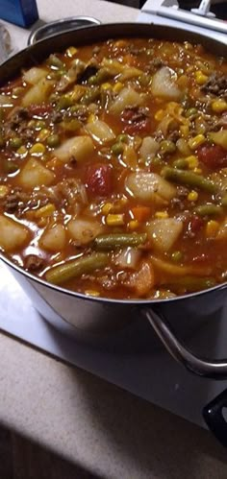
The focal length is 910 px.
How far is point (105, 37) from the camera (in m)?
0.830
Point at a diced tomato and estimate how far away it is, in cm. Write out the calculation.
Pixel: (99, 179)
Endpoints: (98, 163), (101, 195)
Span in pixels = √((101 - 98)² + (195 - 163)²) = 32 px
True span ≈ 2.5 cm
Depth = focal length · true span / span in pixels = 910 · 2.5 / 32 = 71.1 cm
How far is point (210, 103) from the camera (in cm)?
77.5
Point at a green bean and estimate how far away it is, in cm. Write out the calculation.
Pixel: (76, 268)
Endpoints: (46, 278), (107, 257)
Span in pixels = √((107 - 46)² + (278 - 257)²) = 65 px
True span ≈ 4.8 cm
Depth = focal length · true span / span in pixels = 910 · 4.8 / 65 = 67.2 cm
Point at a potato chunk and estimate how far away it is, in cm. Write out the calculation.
Pixel: (150, 187)
Endpoints: (126, 180), (174, 195)
Span in pixels = √((174 - 126)² + (195 - 180)²) = 50 px
True span ≈ 3.9 cm
Depth = focal length · true span / span in pixels = 910 · 3.9 / 50 = 71.0 cm
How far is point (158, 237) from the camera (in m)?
0.694
